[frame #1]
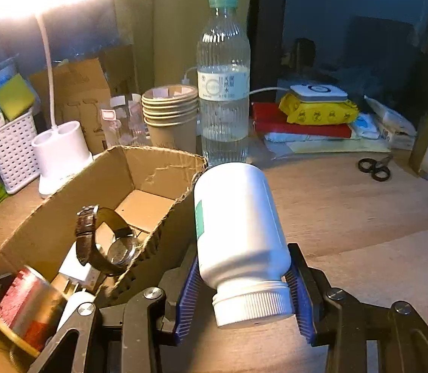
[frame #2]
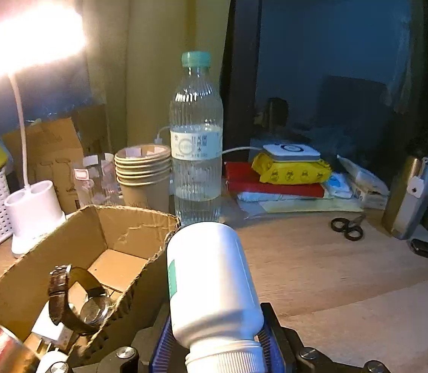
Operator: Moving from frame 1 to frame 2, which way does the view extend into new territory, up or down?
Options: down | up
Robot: up
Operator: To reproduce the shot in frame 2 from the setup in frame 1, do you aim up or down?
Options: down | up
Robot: up
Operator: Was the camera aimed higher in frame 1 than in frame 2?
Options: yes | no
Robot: no
